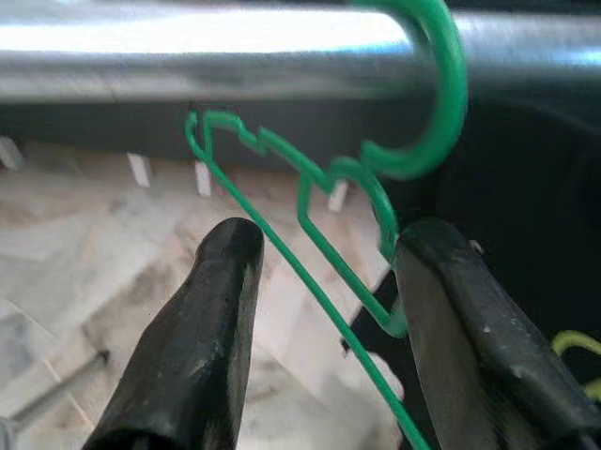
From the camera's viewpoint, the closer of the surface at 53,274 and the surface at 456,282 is the surface at 456,282.
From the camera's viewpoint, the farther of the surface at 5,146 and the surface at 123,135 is the surface at 5,146.
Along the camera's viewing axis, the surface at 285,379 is 831 mm out.
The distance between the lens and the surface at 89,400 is 764 mm.
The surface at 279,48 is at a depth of 88 mm.
